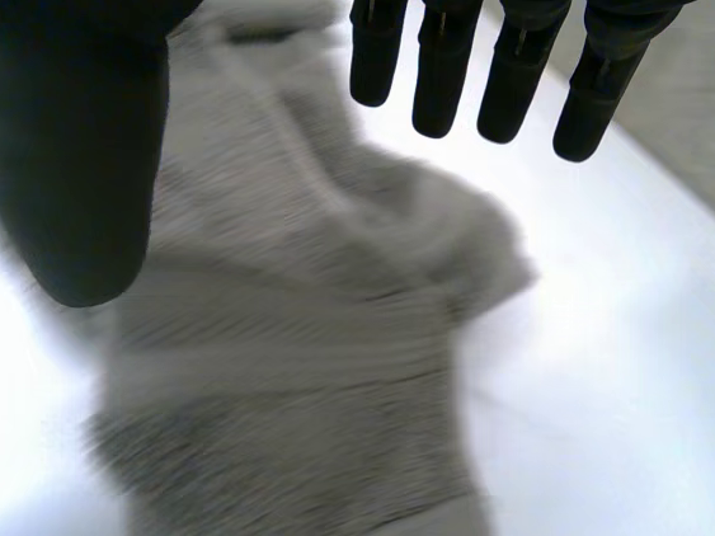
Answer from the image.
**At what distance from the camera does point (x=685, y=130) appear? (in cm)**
57.3 cm from the camera.

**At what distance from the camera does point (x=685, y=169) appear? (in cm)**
58.0 cm from the camera.

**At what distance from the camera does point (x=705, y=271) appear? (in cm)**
43.9 cm from the camera.

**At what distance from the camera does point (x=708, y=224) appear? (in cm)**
53.0 cm from the camera.

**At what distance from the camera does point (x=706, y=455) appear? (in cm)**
28.4 cm from the camera.

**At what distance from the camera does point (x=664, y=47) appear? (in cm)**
57.2 cm from the camera.

